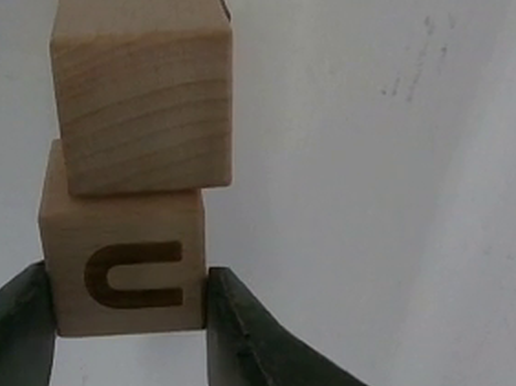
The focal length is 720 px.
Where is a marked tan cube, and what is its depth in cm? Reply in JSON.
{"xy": [127, 257], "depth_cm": 13.4}
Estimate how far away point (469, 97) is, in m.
0.221
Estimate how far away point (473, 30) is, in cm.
20.9
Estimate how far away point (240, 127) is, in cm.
22.2
